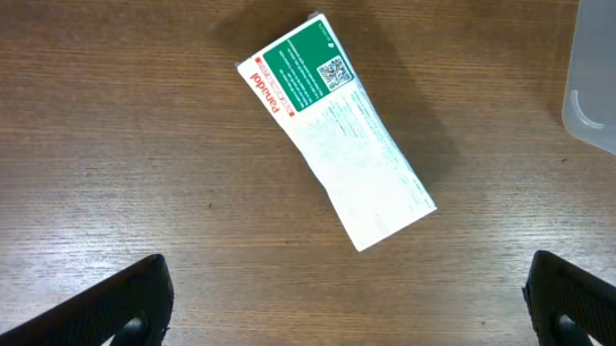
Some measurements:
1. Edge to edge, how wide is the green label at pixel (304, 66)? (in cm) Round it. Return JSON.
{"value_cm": 3}
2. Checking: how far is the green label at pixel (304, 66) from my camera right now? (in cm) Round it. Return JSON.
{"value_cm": 18}
